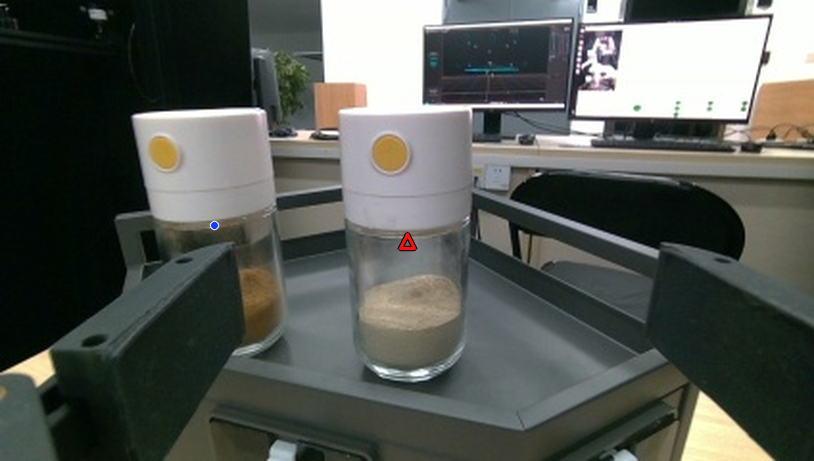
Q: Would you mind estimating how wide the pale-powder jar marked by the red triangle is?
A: Roughly 2.4 in.
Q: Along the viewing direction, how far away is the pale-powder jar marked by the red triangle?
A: 7.6 in or so.
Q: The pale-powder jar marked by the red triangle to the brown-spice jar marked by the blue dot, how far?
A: I'd say 3.8 in.
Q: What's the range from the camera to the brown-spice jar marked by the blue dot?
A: Maybe 8.2 in.
